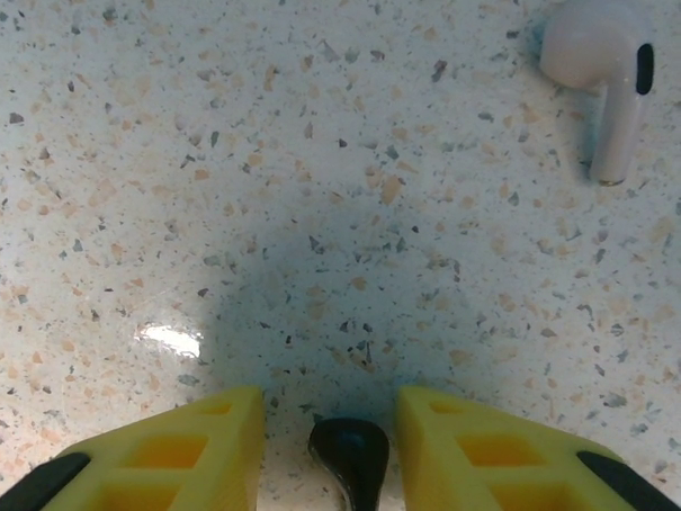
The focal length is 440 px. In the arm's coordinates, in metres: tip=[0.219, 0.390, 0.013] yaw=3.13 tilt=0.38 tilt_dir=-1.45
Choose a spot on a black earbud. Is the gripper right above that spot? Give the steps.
Black earbud: at (349, 457)
Going straight down, the gripper lands at: (328, 409)
Gap right in the picture: about 0.004 m
Gap up in the picture: about -0.006 m
Picture right, in the arm's axes = (cos(yaw), sin(yaw)) = (cos(3.13), sin(3.13)) = (-1.000, 0.012)
Picture up, in the arm's axes = (-sin(yaw), cos(yaw)) = (-0.012, -1.000)
Move = gap right * picture right + gap up * picture up = 0.004 * (-1.000, 0.012) + (-0.006) * (-0.012, -1.000) = (-0.004, 0.006) m
Goal = tip + move = (0.219, 0.390) + (-0.004, 0.006) = (0.215, 0.396) m
Distance to move = sqrt((-0.004)^2 + 0.006^2) = 0.007 m
Lined up (within 0.02 m)? 0.007 < 0.02, so yes
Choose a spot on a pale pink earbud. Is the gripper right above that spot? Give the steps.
Pale pink earbud: at (600, 66)
Going straight down, the gripper lands at: (328, 409)
Gap right in the picture: about 0.048 m
Gap up in the picture: about 0.067 m
Picture right, in the arm's axes = (cos(yaw), sin(yaw)) = (cos(3.13), sin(3.13)) = (-1.000, 0.012)
Picture up, in the arm's axes = (-sin(yaw), cos(yaw)) = (-0.012, -1.000)
Move = gap right * picture right + gap up * picture up = 0.048 * (-1.000, 0.012) + 0.067 * (-0.012, -1.000) = (-0.049, -0.066) m
Goal = tip + move = (0.219, 0.390) + (-0.049, -0.066) = (0.170, 0.324) m
Distance to move = sqrt((-0.049)^2 + (-0.066)^2) = 0.082 m
Lined up (within 0.02 m)? 0.082 >= 0.02, so no
